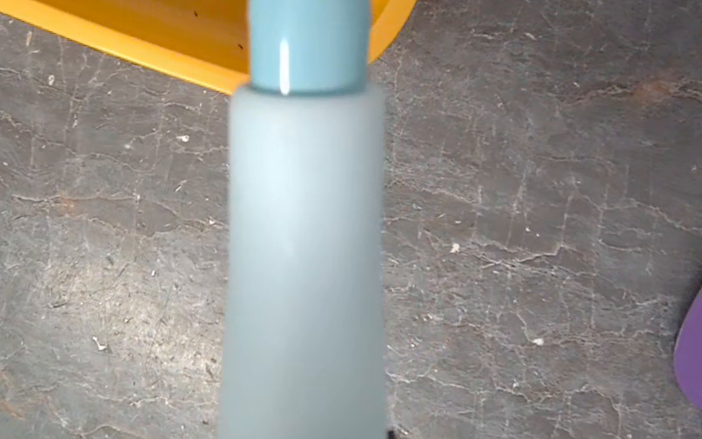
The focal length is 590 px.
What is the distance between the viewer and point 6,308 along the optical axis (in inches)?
11.00

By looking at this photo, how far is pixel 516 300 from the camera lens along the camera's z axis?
0.901 ft

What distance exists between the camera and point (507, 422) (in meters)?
0.281

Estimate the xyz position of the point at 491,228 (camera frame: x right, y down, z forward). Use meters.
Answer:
(0.061, 0.002, 0.271)

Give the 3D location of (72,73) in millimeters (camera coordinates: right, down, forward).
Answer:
(-135, -66, 265)

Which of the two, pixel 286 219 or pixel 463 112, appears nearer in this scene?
pixel 286 219

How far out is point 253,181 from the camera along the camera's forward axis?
6.4 cm

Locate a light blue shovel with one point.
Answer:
(305, 251)

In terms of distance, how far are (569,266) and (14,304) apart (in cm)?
26.4

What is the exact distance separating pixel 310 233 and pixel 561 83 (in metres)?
0.228

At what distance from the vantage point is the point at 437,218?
0.271 metres

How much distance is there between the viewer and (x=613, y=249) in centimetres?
27.2

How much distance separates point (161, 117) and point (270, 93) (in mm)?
223

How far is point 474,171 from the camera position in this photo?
0.268m

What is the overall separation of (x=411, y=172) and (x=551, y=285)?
3.04 inches

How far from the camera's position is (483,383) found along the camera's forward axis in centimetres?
27.9

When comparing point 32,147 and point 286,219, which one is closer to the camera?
point 286,219
